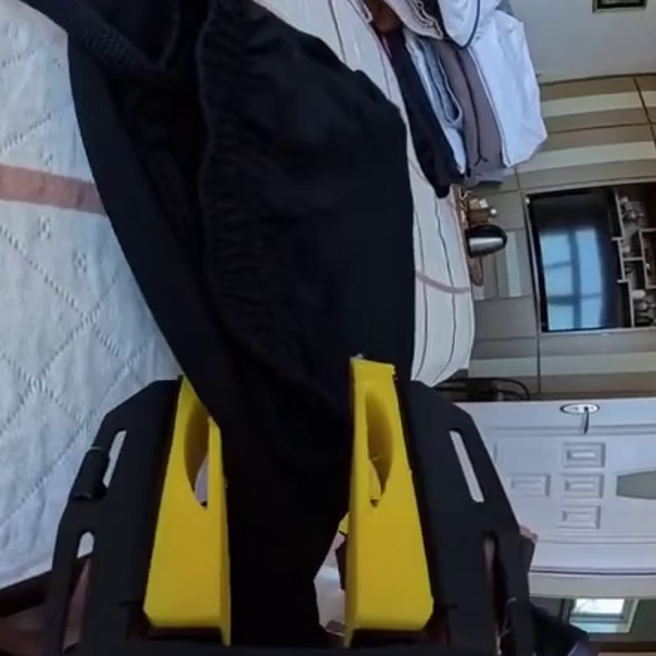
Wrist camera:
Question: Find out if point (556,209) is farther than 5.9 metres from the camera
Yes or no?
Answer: No

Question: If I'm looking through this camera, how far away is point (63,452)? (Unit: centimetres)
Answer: Approximately 14.5 centimetres.

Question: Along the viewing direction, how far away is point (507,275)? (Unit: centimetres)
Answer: Roughly 414.4 centimetres.

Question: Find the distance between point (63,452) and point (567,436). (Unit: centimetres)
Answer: Around 266.7 centimetres, point to point.

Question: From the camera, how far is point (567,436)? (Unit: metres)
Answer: Close to 2.243 metres.

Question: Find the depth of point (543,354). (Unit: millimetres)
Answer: It's 4006 millimetres away.

